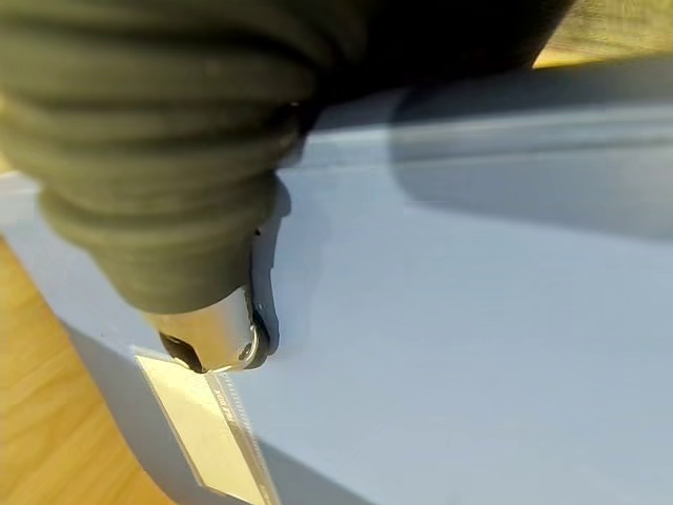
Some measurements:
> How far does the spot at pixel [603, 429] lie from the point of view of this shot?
6 cm
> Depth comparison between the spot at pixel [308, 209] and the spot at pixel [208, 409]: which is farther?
the spot at pixel [208, 409]
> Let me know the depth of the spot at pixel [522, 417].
7 cm
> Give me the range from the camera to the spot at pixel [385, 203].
6 cm
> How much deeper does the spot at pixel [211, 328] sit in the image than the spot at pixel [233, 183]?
2 cm
